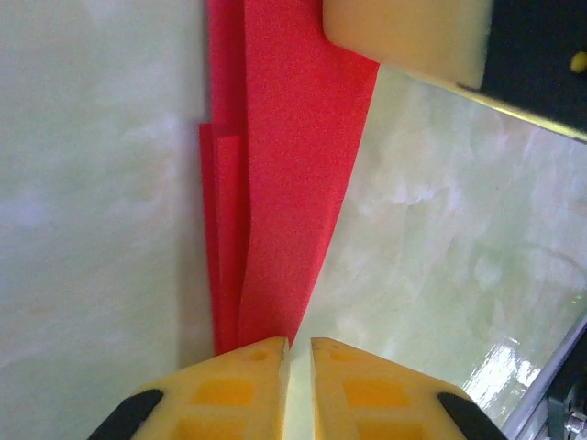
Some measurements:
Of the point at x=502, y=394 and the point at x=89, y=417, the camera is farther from the point at x=502, y=394.
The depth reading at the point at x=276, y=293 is nine centimetres.
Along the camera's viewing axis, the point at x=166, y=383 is seven centimetres out.
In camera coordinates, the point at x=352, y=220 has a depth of ten centimetres.
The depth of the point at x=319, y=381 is seven centimetres.
